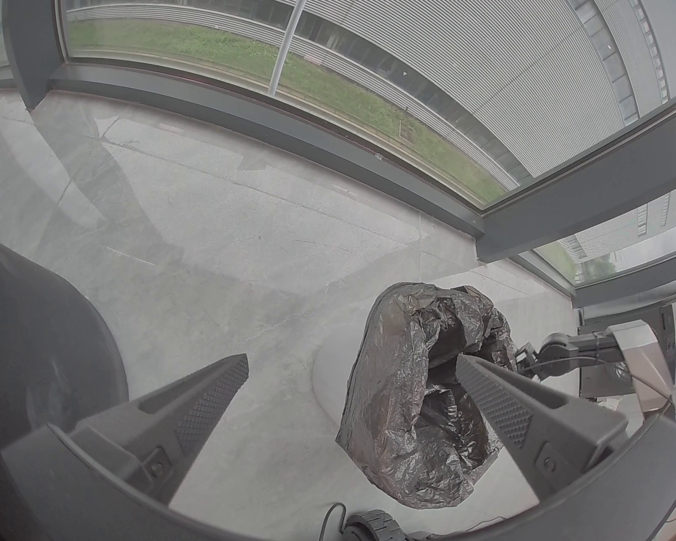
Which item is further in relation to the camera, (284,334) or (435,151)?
(435,151)

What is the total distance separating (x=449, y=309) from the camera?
197mm

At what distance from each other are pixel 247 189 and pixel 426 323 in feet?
1.26

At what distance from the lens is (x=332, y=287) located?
0.42 m

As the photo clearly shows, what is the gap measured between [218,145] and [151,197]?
0.558 ft

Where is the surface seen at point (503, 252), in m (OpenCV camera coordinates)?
(0.506, -0.047, 0.574)

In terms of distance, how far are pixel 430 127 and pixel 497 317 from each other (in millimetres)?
426

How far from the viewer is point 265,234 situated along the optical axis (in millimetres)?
389

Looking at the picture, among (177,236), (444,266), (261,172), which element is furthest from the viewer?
(444,266)

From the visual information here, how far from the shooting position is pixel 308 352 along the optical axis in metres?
0.38

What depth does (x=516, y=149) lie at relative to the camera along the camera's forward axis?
400 mm

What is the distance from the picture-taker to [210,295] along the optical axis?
32.8 centimetres

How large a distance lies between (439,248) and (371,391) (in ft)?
1.68

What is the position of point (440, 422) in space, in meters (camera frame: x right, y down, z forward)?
(0.136, 0.213, 0.254)

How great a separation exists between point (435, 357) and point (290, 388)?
9.50 inches

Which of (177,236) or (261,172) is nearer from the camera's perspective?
(177,236)

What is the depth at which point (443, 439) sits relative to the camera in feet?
0.76

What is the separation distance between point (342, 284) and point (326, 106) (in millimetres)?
387

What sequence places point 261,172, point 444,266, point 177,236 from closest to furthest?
point 177,236 < point 261,172 < point 444,266

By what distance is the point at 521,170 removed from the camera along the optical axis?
45.6 cm

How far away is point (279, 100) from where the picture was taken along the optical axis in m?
0.40

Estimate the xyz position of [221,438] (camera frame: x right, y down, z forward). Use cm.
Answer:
(-18.4, 26.7, 28.1)
